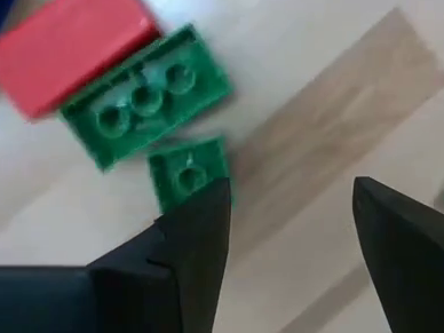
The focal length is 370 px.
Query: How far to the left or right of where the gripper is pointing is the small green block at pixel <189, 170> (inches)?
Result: 1.5 inches to the left.
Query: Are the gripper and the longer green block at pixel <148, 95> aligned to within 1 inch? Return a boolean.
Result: False
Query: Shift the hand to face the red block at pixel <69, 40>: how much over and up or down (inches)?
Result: 3.0 inches to the left / 1.6 inches up.
